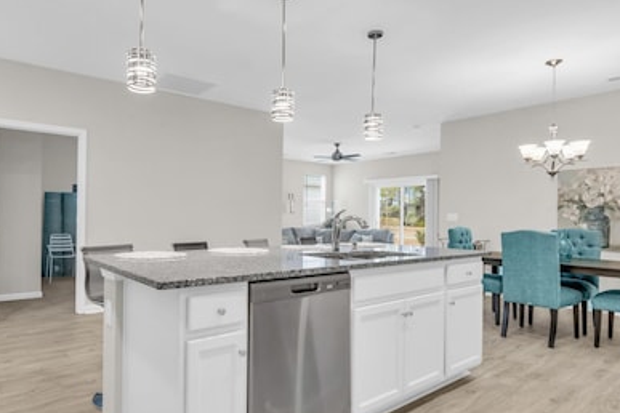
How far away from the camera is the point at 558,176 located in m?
5.93

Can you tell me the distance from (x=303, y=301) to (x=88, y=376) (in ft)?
6.05

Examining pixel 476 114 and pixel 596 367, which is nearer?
pixel 596 367

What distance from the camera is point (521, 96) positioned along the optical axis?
5706 millimetres

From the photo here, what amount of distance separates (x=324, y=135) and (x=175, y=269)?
6480mm

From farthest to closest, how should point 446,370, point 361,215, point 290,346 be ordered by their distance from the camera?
1. point 361,215
2. point 446,370
3. point 290,346

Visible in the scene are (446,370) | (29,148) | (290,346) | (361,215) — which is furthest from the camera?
(361,215)

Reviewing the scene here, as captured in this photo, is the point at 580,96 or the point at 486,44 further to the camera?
the point at 580,96

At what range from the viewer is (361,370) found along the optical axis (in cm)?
214

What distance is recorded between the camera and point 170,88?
482 cm

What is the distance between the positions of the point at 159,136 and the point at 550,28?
396 cm

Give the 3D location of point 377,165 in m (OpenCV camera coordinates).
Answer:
(1.65, -1.08, 11.33)

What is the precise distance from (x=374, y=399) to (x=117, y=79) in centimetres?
415

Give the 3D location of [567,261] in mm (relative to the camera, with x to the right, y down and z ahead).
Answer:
(2429, 537, 4433)

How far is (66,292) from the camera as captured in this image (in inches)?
212

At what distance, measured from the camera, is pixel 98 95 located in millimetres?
4334

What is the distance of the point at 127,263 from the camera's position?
6.02ft

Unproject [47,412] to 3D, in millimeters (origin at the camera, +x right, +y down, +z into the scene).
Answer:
(-1491, 1164, 2134)

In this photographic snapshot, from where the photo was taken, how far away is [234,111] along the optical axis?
18.7 feet

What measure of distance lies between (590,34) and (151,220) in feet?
15.0

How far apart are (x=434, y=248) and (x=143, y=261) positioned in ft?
7.19

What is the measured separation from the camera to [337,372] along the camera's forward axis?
2.00 metres

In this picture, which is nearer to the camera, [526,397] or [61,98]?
[526,397]
